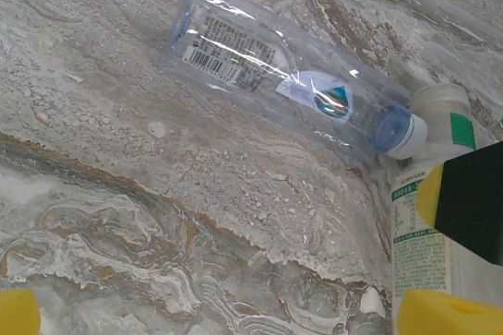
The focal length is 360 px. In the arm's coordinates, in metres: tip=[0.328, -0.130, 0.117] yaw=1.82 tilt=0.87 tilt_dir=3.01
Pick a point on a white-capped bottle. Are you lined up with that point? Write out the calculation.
White-capped bottle: pixel (281, 81)
Spot straight below the gripper: (134, 306)
Error right in the picture: about 0.063 m
Error up in the picture: about 0.117 m
Picture right, in the arm's axes = (cos(yaw), sin(yaw)) = (cos(1.82), sin(1.82)) = (-0.247, 0.969)
Picture up, in the arm's axes = (-sin(yaw), cos(yaw)) = (-0.969, -0.247)
Move = error right * picture right + error up * picture up = 0.063 * (-0.247, 0.969) + 0.117 * (-0.969, -0.247) = (-0.129, 0.032) m
Goal = tip + move = (0.328, -0.130) + (-0.129, 0.032) = (0.199, -0.098) m
Distance to move = sqrt((-0.129)^2 + 0.032^2) = 0.133 m
Lined up (within 0.02 m)? 0.133 >= 0.02, so no
